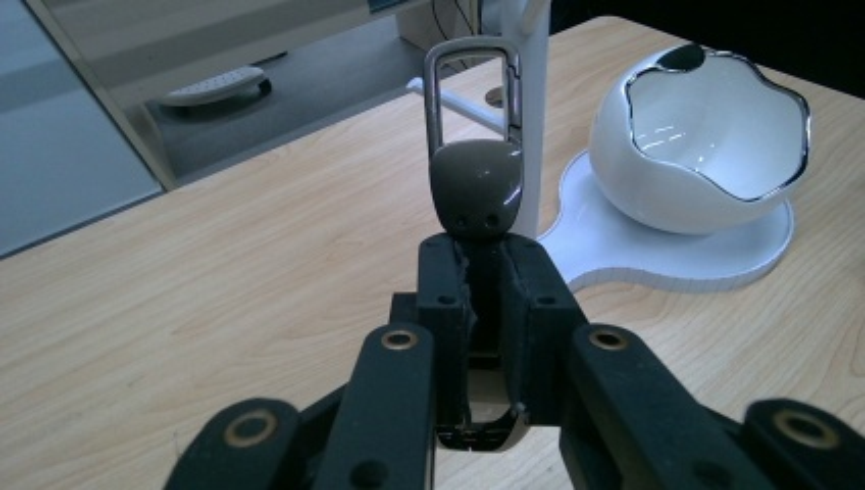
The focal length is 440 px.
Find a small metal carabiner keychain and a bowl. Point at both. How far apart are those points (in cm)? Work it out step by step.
Small metal carabiner keychain: pixel (476, 166), depth ~ 11.0 cm
Bowl: pixel (700, 137), depth ~ 33.8 cm
Difference across the image ~ 20.7 cm
Depth difference = 33.8 - 11.0 = 22.8 cm
Distance = sqrt(difference across the image**2 + depth difference**2) = sqrt(20.7**2 + 22.8**2) = 30.8 cm
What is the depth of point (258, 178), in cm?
44.3
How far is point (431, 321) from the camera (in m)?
0.082
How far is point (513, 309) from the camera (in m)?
0.091
